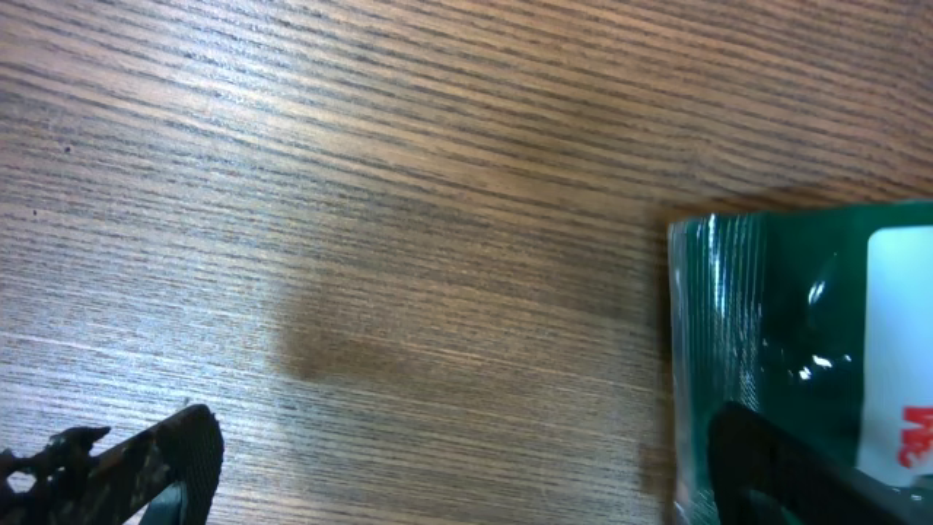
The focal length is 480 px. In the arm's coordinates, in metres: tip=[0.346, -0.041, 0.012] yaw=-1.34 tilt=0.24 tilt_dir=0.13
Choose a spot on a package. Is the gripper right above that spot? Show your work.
Package: pixel (802, 286)
Spot straight below the gripper: (461, 376)
Offset right in the image ~ 0.078 m
Offset up in the image ~ 0.027 m
Image right, in the arm's axes = (cos(yaw), sin(yaw)) = (cos(-1.34), sin(-1.34)) = (0.229, -0.973)
Image up, in the arm's axes = (-sin(yaw), cos(yaw)) = (0.973, 0.229)
Move = offset right * image right + offset up * image up = 0.078 * (0.229, -0.973) + 0.027 * (0.973, 0.229) = (0.044, -0.070) m
Goal = tip + move = (0.346, -0.041) + (0.044, -0.070) = (0.390, -0.111) m
Distance to move = sqrt(0.044**2 + (-0.070)**2) = 0.083 m
Lined up (within 0.02 m)? 0.083 >= 0.02, so no
